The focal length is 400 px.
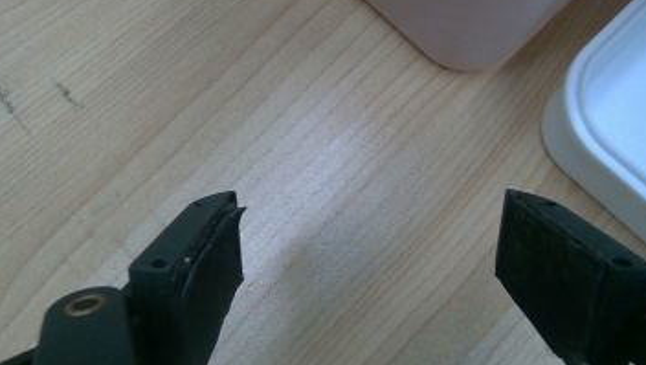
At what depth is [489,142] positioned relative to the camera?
0.150 m

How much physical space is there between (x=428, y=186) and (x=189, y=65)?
0.107 metres

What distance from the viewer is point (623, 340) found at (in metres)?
0.068

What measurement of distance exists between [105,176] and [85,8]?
7.6 cm

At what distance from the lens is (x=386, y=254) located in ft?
0.466

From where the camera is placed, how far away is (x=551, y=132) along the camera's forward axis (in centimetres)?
13.9

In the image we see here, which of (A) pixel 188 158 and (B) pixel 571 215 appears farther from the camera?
(A) pixel 188 158

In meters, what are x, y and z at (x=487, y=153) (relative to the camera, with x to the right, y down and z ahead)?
(0.062, -0.011, 0.149)

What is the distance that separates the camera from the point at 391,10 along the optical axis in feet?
0.507

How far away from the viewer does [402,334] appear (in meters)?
0.136

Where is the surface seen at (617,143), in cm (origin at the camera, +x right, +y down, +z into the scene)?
(11.1, -1.5, 14.8)

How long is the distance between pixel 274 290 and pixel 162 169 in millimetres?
63

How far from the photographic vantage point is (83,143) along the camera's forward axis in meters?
0.157

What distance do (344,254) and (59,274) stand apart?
105 millimetres

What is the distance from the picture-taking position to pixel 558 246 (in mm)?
76

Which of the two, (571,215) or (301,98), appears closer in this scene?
(571,215)

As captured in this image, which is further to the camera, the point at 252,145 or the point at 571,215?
the point at 252,145
